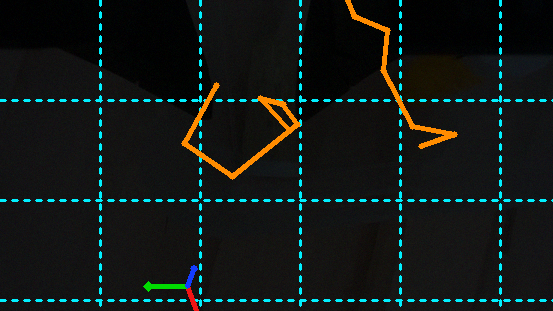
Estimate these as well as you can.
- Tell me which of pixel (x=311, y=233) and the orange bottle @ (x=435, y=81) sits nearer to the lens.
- The orange bottle @ (x=435, y=81)
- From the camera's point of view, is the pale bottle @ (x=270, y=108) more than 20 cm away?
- No
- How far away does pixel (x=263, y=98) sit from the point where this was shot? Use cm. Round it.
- Roughly 13 cm
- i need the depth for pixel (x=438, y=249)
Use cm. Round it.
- Roughly 14 cm
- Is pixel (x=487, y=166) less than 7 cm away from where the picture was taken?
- No
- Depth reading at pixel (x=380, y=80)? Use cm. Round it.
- Roughly 15 cm
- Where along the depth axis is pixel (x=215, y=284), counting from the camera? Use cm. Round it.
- Roughly 15 cm
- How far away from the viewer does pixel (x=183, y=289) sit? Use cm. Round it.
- Roughly 15 cm
